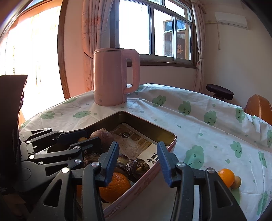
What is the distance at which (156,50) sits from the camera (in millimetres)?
1299

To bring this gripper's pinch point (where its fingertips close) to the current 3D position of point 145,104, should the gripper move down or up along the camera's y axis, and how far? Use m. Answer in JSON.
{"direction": "up", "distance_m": 0.081}

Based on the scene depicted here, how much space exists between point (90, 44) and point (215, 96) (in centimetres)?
205.7

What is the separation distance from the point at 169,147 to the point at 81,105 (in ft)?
1.209

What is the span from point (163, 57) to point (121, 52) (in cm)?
134.9

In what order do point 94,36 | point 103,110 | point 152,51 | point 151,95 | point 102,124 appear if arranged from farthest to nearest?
point 152,51 > point 94,36 > point 151,95 > point 103,110 > point 102,124

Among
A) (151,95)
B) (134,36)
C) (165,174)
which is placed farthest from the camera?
(134,36)

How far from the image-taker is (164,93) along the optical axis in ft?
1.205

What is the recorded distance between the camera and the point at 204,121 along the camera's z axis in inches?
10.94

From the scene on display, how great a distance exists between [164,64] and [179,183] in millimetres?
1560

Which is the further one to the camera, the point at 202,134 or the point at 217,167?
the point at 202,134

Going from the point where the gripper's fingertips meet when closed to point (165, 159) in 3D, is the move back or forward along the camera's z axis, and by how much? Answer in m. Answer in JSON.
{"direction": "back", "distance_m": 0.052}

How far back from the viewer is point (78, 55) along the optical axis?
740 millimetres

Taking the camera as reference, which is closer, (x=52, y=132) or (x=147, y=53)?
(x=52, y=132)

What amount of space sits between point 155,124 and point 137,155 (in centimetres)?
6.8

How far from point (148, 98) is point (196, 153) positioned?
26.5 centimetres

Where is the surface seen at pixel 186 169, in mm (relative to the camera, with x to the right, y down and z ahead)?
(36, 37, 62)

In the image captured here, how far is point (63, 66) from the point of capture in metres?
0.723

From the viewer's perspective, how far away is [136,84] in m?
0.358

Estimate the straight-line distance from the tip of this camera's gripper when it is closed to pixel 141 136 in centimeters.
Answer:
10.7

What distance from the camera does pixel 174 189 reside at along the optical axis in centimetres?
12.6

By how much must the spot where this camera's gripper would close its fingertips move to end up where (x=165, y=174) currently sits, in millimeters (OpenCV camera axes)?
(21, 7, -61)

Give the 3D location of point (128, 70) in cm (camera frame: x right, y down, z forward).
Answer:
(-9.8, -53.8, 112.6)

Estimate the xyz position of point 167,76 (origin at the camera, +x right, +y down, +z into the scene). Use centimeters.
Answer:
(45.8, -62.1, 147.5)

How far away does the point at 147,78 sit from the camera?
4.274 ft

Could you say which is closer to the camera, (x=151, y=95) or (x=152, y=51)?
(x=151, y=95)

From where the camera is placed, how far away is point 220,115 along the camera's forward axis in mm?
252
